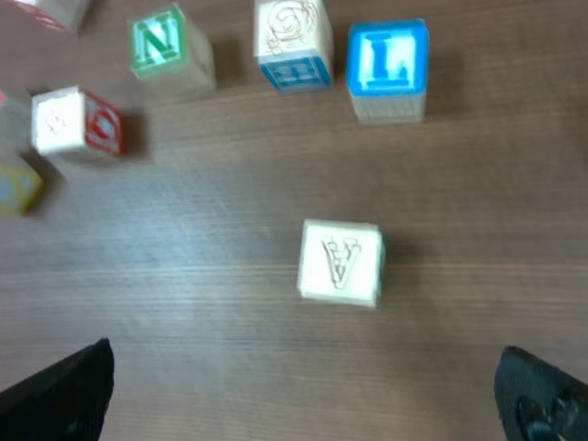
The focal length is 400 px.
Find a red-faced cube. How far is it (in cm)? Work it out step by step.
Location: (79, 123)
Edge pixels: (77, 87), (77, 154)
Apparent size = 154 - 87 = 67 px
True size: about 3.4 cm
Distance = focal length * true size / apparent size = 400 * 3.4 / 67 = 20.3 cm
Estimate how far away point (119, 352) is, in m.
0.21
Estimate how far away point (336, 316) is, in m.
0.18
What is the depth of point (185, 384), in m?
0.20
